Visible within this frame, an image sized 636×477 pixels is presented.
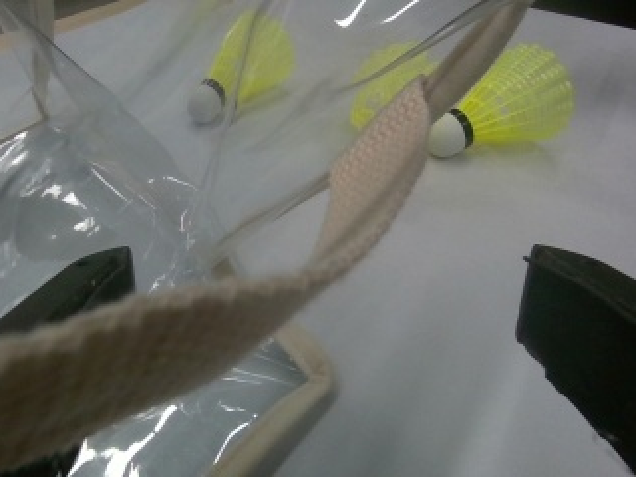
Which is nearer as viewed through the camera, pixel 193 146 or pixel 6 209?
pixel 6 209

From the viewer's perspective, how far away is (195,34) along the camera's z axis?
406 mm

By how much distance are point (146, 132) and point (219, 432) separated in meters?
0.208

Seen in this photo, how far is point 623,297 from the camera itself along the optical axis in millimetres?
72

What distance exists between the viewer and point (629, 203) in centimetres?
26.6

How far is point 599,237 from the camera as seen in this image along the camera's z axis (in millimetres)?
241

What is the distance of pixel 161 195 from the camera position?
23.2 cm

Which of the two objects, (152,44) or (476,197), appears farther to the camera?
(152,44)

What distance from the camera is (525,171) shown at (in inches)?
11.00

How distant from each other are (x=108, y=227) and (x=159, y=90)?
15.6 cm

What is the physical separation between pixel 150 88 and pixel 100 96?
3.7 cm

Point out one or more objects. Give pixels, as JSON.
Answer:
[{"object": "beige strap", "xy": [159, 336]}]

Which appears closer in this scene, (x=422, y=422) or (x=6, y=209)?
(x=422, y=422)

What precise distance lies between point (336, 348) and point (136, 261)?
3.99 inches

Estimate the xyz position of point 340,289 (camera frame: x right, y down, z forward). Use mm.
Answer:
(10, 23, 198)

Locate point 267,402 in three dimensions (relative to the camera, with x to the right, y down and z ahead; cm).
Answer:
(-1.8, 5.7, 14.9)

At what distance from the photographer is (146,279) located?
0.622 feet

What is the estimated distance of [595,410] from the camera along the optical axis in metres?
0.077
